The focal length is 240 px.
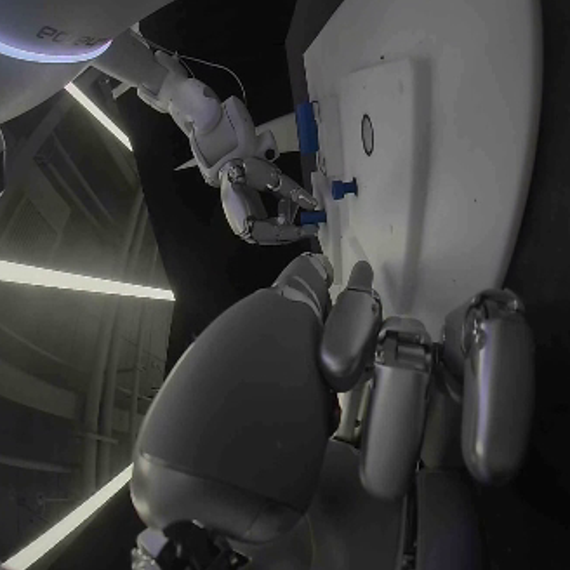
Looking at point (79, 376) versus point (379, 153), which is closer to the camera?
point (379, 153)

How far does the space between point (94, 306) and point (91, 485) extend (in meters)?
1.744

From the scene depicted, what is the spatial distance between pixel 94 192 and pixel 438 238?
355.6 cm

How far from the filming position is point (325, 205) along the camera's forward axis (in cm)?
33.2

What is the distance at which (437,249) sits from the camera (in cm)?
9.6

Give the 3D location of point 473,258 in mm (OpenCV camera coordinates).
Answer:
(69, -9, 72)

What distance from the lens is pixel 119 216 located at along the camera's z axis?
2980 millimetres

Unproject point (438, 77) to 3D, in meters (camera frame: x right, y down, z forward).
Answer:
(0.059, -0.065, 0.067)

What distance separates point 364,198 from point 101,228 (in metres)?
3.577

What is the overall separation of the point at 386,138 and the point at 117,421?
3663mm

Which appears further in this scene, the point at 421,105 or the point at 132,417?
the point at 132,417

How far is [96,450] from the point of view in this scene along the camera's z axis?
71.47 inches

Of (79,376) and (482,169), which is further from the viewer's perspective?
(79,376)

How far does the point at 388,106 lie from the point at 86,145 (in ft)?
11.213

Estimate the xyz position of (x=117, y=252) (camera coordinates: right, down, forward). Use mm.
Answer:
(-2510, -409, 3039)

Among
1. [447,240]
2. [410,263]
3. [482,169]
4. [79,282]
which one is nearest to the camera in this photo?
[482,169]

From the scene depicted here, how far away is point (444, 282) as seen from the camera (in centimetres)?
9.3

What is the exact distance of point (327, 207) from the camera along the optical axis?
0.321 metres

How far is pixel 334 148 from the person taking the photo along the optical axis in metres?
0.224

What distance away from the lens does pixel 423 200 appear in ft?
0.322

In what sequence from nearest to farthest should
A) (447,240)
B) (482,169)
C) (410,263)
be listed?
(482,169), (447,240), (410,263)

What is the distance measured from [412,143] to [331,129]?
0.488 ft

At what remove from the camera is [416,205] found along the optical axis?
3.92 inches
